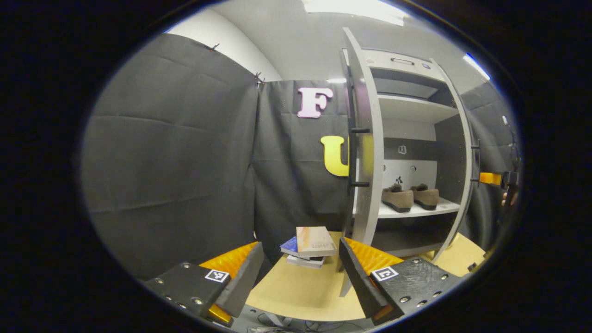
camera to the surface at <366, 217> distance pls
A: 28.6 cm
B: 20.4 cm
B: 20.4 cm
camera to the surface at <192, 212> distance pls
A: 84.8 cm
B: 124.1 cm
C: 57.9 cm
C: 57.9 cm
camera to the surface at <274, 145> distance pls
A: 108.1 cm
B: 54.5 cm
A: 108.1 cm
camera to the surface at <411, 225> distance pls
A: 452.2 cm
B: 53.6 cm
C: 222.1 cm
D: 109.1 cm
B: 53.6 cm
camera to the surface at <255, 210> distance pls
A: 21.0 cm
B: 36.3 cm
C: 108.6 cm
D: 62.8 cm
C: 108.6 cm
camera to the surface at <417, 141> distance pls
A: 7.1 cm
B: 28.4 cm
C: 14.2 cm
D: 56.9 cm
D: 56.9 cm
